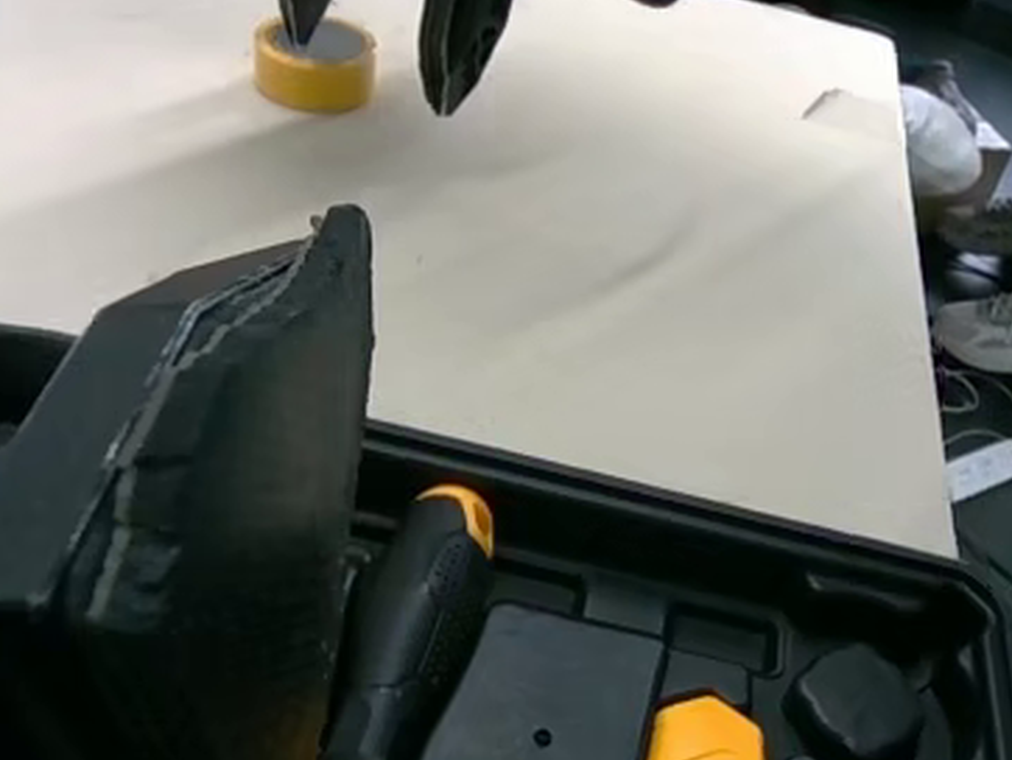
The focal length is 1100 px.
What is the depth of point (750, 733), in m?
0.227
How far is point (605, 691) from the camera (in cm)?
22.3
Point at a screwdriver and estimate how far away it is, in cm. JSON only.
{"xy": [415, 604], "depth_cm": 22.3}
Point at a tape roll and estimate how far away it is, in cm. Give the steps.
Pixel: (322, 74)
Edges: (255, 64), (373, 64)
Span in pixels = 373 − 255 = 118 px
Physical span ≈ 4.3 cm
Distance from the camera = focal length × physical span / span in pixels = 1100 × 4.3 / 118 = 40.1 cm
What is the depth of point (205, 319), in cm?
6.9
